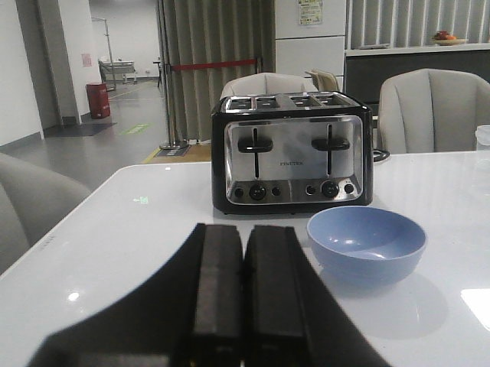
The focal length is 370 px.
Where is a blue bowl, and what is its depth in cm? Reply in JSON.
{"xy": [368, 246], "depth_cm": 49.3}
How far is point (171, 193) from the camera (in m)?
0.74
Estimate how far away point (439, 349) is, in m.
0.34
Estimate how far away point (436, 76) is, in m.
1.39
